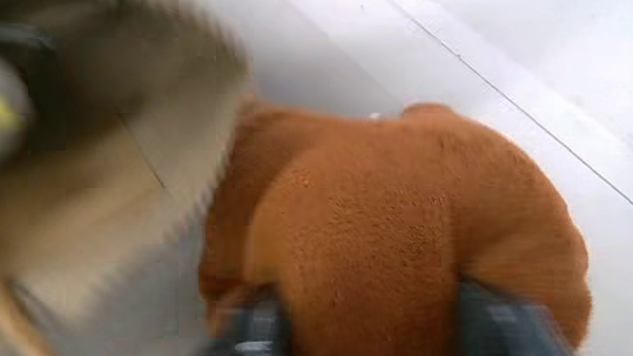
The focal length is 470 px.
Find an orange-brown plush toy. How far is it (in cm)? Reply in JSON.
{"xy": [394, 246], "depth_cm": 8.9}
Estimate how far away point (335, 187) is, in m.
0.093
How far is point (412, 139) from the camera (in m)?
0.102
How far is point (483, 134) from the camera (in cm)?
10.5
